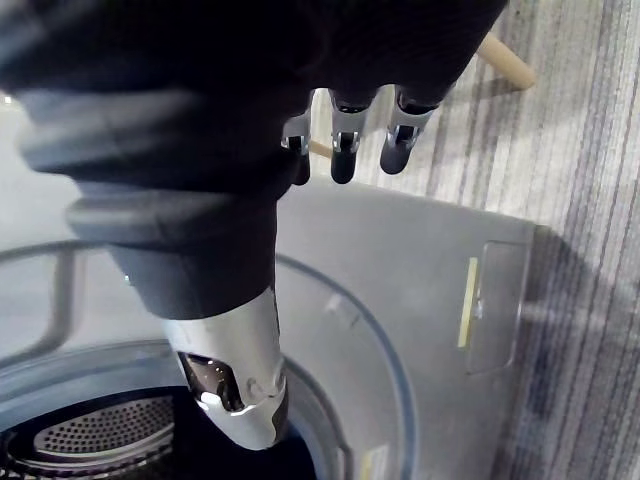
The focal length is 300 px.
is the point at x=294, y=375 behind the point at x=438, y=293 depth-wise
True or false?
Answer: False
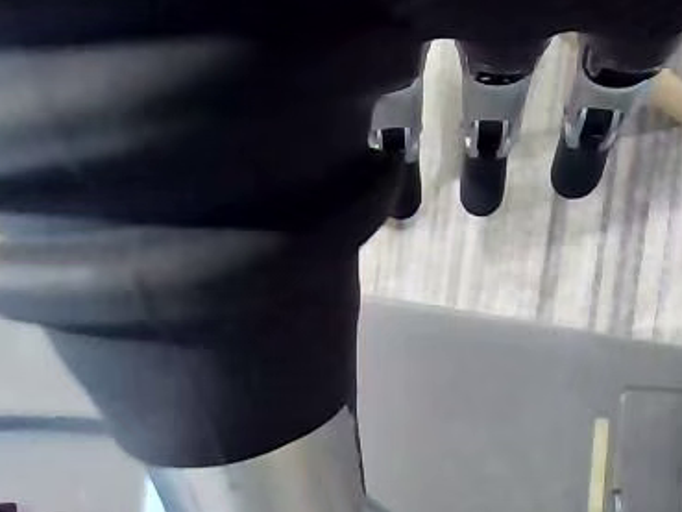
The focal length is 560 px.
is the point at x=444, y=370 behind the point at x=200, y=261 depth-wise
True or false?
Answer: True
